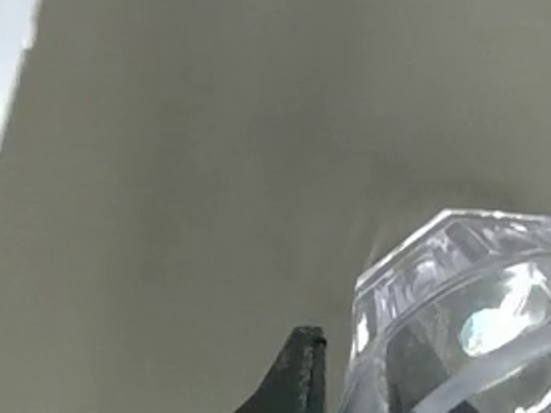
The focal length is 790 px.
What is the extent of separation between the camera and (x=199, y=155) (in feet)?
0.629

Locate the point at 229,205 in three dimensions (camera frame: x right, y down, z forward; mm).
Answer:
(-11, 0, 191)

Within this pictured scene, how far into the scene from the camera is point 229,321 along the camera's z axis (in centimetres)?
19.2

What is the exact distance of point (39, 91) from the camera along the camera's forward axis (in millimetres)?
194

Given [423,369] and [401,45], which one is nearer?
[423,369]

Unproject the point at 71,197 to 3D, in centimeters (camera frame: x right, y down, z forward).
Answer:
(-4.8, -0.2, 19.3)

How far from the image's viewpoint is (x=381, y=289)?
18.6cm

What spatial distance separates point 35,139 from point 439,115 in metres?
0.097

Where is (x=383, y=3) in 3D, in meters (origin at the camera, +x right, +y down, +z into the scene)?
(0.026, -0.049, 0.189)

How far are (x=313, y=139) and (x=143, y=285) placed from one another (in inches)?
2.13

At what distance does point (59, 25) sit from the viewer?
19.4cm

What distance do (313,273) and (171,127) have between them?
49 mm

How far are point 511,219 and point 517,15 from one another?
50mm

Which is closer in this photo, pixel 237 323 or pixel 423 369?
pixel 423 369

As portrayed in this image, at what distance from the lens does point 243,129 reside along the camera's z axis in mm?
191

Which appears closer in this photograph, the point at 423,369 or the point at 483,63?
the point at 423,369

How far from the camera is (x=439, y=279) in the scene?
7.08 inches

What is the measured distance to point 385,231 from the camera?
190 mm

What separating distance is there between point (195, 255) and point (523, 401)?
0.281 feet

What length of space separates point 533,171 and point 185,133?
85 millimetres

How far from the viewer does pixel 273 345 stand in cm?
19.1
